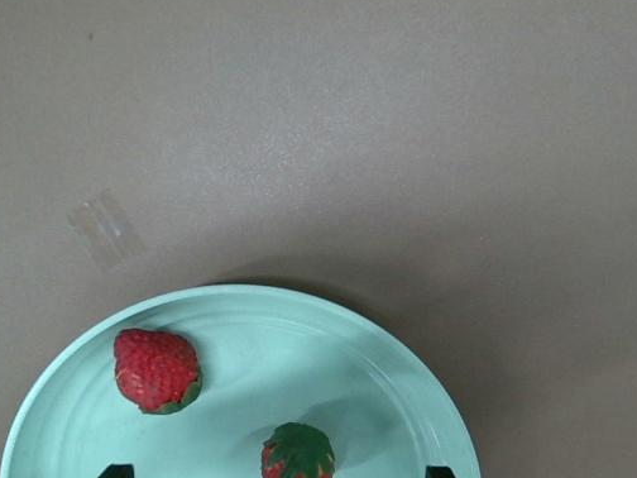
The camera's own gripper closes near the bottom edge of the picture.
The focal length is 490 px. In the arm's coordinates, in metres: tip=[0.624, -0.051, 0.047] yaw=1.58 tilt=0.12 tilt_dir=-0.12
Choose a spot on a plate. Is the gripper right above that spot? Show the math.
Plate: at (285, 354)
Spot straight below the gripper: (290, 410)
Offset right in the picture ≈ -0.001 m
Offset up in the picture ≈ 0.025 m
Picture right, in the arm's axes = (cos(yaw), sin(yaw)) = (cos(1.58), sin(1.58)) = (-0.009, 1.000)
Picture up, in the arm's axes = (-sin(yaw), cos(yaw)) = (-1.000, -0.009)
Move = offset right × picture right + offset up × picture up = -0.001 × (-0.009, 1.000) + 0.025 × (-1.000, -0.009) = (-0.025, -0.001) m
Goal = tip + move = (0.624, -0.051) + (-0.025, -0.001) = (0.599, -0.052) m
Length of the move = √((-0.025)² + (-0.001)²) = 0.025 m
Lined up (within 0.02 m)? 0.025 ≥ 0.02, so no
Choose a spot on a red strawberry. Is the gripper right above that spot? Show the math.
Red strawberry: at (158, 373)
Spot straight below the gripper: (290, 410)
Offset right in the picture ≈ -0.047 m
Offset up in the picture ≈ 0.027 m
Picture right, in the arm's axes = (cos(yaw), sin(yaw)) = (cos(1.58), sin(1.58)) = (-0.009, 1.000)
Picture up, in the arm's axes = (-sin(yaw), cos(yaw)) = (-1.000, -0.009)
Move = offset right × picture right + offset up × picture up = -0.047 × (-0.009, 1.000) + 0.027 × (-1.000, -0.009) = (-0.027, -0.047) m
Goal = tip + move = (0.624, -0.051) + (-0.027, -0.047) = (0.597, -0.098) m
Length of the move = √((-0.027)² + (-0.047)²) = 0.054 m
Lined up (within 0.02 m)? 0.054 ≥ 0.02, so no
